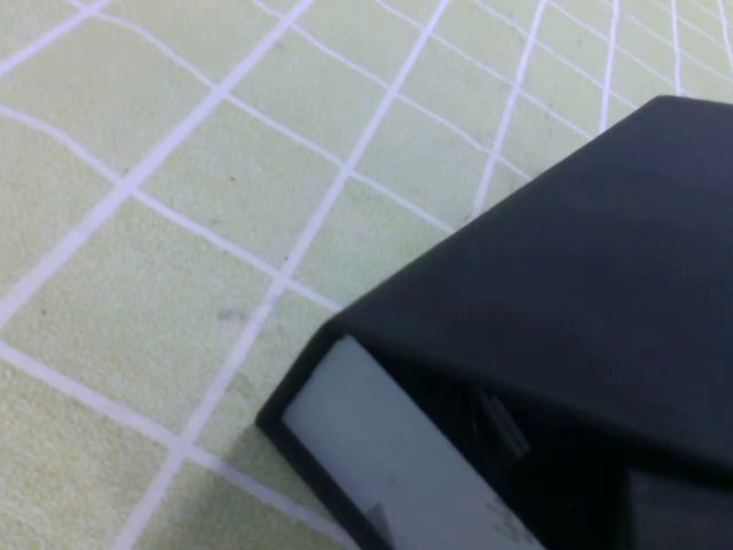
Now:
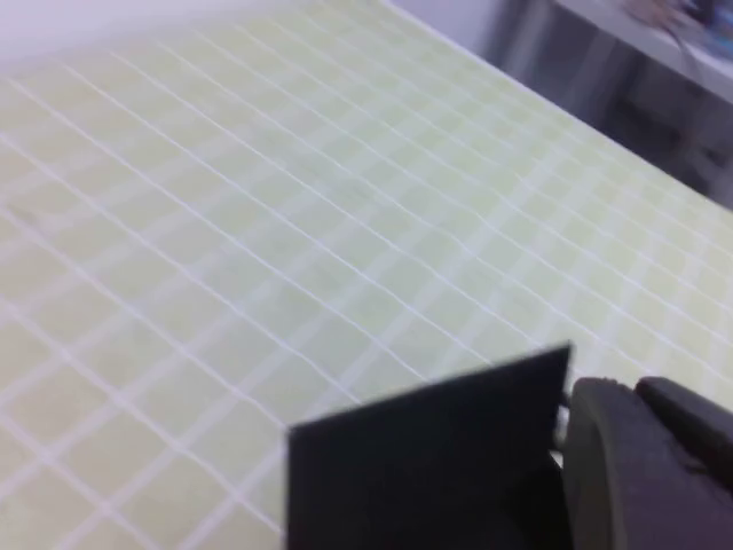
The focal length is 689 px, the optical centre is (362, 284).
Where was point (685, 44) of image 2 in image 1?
out of view
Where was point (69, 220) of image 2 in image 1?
out of view
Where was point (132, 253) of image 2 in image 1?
out of view
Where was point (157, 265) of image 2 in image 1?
out of view
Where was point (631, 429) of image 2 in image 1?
on the gripper
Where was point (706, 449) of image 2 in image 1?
on the gripper
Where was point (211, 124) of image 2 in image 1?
out of view
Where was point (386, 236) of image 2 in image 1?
out of view
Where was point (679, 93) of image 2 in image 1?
out of view
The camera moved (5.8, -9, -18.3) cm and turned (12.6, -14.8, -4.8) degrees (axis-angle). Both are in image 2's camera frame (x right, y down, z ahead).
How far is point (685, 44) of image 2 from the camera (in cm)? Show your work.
In image 1: out of view, so can't triangulate
Depth by eye ≈ 108.5 cm
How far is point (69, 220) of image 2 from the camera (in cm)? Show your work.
In image 1: out of view, so can't triangulate
Depth by eye ≈ 45.4 cm
